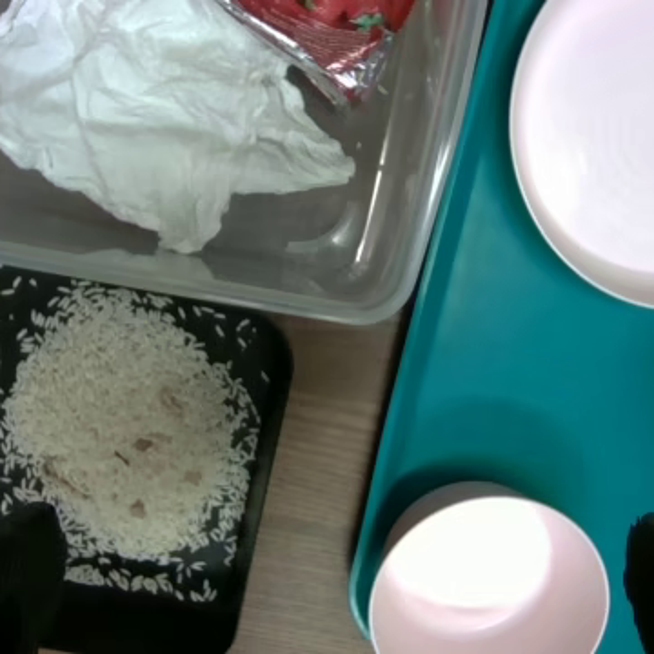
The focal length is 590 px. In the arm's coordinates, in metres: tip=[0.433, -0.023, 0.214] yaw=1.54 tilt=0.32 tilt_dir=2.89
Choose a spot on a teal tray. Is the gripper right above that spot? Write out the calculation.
Teal tray: pixel (574, 396)
Going straight down, the gripper lands at: (316, 334)
Offset right in the picture ≈ 0.141 m
Offset up in the picture ≈ -0.035 m
Picture right, in the arm's axes = (cos(yaw), sin(yaw)) = (cos(1.54), sin(1.54)) = (0.031, 1.000)
Picture up, in the arm's axes = (-sin(yaw), cos(yaw)) = (-1.000, 0.031)
Move = offset right × picture right + offset up × picture up = 0.141 × (0.031, 1.000) + (-0.035) × (-1.000, 0.031) = (0.039, 0.140) m
Goal = tip + move = (0.433, -0.023) + (0.039, 0.140) = (0.472, 0.117) m
Length of the move = √(0.039² + 0.140²) = 0.145 m
Lined up (within 0.02 m)? 0.145 ≥ 0.02, so no
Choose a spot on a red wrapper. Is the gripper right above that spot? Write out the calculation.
Red wrapper: pixel (333, 33)
Going straight down, the gripper lands at: (316, 334)
Offset right in the picture ≈ 0.007 m
Offset up in the picture ≈ 0.138 m
Picture right, in the arm's axes = (cos(yaw), sin(yaw)) = (cos(1.54), sin(1.54)) = (0.031, 1.000)
Picture up, in the arm's axes = (-sin(yaw), cos(yaw)) = (-1.000, 0.031)
Move = offset right × picture right + offset up × picture up = 0.007 × (0.031, 1.000) + 0.138 × (-1.000, 0.031) = (-0.138, 0.011) m
Goal = tip + move = (0.433, -0.023) + (-0.138, 0.011) = (0.295, -0.012) m
Length of the move = √((-0.138)² + 0.011²) = 0.138 m
Lined up (within 0.02 m)? 0.138 ≥ 0.02, so no
